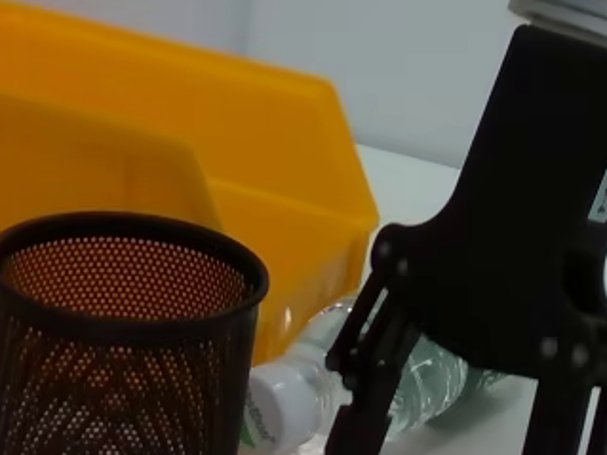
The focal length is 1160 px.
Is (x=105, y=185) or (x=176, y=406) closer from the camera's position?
(x=176, y=406)

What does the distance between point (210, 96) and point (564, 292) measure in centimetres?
28.3

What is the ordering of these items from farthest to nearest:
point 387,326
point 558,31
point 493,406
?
point 493,406, point 387,326, point 558,31

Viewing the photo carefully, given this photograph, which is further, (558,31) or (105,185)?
(105,185)

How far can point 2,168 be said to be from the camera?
449 mm

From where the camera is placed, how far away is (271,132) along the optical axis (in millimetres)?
541

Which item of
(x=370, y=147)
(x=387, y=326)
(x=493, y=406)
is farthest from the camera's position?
(x=370, y=147)

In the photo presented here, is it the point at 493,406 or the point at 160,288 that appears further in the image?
the point at 493,406

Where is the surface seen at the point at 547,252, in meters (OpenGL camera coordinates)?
(0.064, -0.007, -0.302)

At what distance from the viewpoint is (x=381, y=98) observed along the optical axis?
0.867m

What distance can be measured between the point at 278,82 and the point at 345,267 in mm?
91

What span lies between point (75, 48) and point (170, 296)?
0.220m

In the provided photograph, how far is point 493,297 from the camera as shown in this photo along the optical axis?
31.1 cm

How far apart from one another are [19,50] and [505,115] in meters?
0.337

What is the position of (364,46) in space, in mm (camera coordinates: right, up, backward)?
(45, 135, -858)

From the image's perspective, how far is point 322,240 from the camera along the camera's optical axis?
539mm

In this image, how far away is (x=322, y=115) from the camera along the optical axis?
52.9 cm

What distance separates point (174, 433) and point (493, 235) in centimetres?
10.7

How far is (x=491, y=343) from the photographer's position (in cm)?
31.2

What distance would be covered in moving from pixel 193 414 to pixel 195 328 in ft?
0.097

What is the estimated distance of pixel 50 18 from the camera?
57.0cm

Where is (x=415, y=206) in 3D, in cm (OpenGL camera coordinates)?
(7.2, 1.3, -74.6)

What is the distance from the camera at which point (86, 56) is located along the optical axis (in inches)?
22.28
